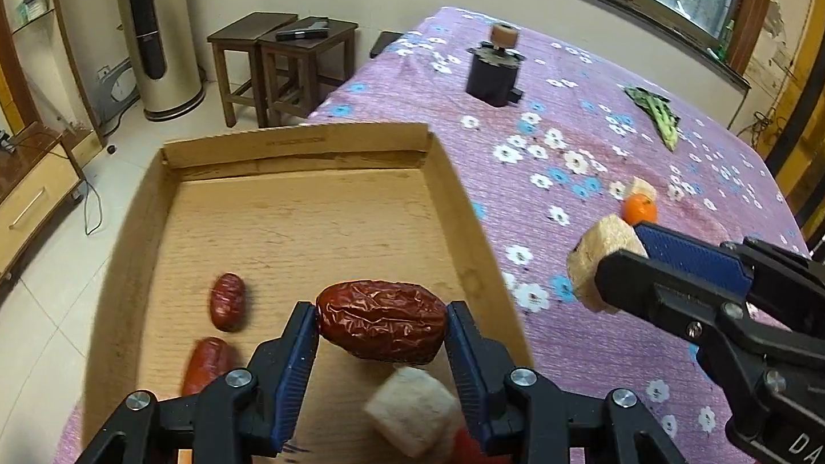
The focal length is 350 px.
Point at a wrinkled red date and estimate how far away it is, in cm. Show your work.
Position in the image: (382, 321)
Endpoints: (317, 314), (445, 328)
Apparent size = sqrt((445 - 317)^2 + (328 - 314)^2) = 129 px
Actual size ≈ 4.1 cm
Depth = focal length * actual size / apparent size = 350 * 4.1 / 129 = 11.1 cm
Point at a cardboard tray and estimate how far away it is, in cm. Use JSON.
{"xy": [295, 165], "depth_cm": 25.4}
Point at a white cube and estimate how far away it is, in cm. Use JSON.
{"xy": [412, 410], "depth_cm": 12.9}
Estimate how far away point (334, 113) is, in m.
0.321
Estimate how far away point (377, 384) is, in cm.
16.2
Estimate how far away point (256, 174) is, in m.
0.252
